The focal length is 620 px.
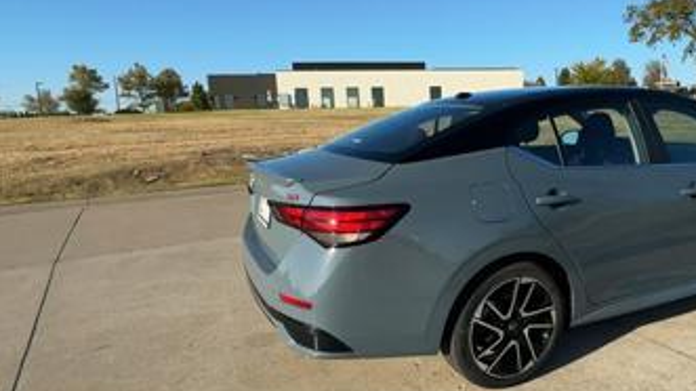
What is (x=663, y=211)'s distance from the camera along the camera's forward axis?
326cm

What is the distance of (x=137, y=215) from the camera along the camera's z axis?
8214 millimetres

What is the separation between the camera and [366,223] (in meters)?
2.69

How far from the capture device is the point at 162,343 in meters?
4.04

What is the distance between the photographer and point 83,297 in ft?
16.6

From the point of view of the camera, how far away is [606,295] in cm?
320

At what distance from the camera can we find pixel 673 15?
161ft

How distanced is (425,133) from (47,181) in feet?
29.2

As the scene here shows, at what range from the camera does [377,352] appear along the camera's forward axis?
284 cm

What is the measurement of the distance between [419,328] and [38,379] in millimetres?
2167

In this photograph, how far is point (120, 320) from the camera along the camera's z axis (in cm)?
450

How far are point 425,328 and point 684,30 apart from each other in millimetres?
56350

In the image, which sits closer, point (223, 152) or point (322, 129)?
point (223, 152)

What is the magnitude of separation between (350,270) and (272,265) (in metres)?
0.51

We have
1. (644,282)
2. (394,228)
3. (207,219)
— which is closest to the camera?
(394,228)

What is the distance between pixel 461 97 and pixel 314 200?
157cm

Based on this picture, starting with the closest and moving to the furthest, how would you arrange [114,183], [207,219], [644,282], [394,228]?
[394,228]
[644,282]
[207,219]
[114,183]

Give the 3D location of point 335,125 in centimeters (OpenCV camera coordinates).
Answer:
(-41, -347, 3180)

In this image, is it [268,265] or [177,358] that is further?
[177,358]

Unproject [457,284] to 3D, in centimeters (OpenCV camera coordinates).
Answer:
(51, 41, 281)

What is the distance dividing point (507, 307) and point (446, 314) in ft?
1.17

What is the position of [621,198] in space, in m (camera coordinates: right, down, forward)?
(1.48, 0.02, 3.14)

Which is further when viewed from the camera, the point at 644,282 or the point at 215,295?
the point at 215,295
